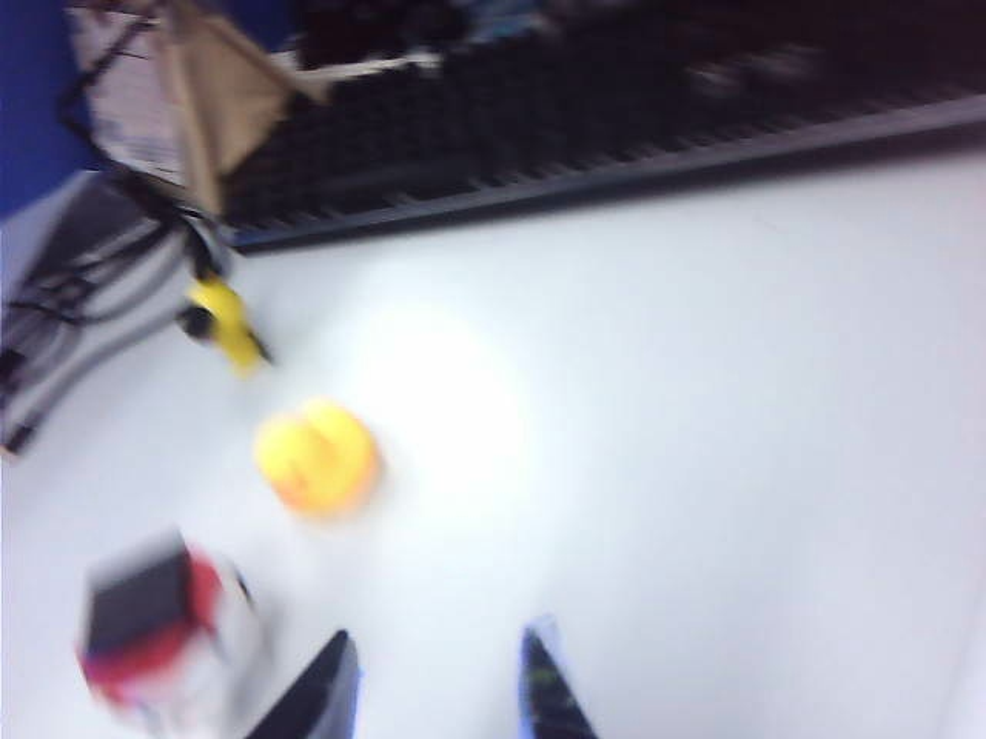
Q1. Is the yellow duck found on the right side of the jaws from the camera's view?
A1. no

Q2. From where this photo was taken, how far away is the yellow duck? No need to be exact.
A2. Its depth is about 11 inches.

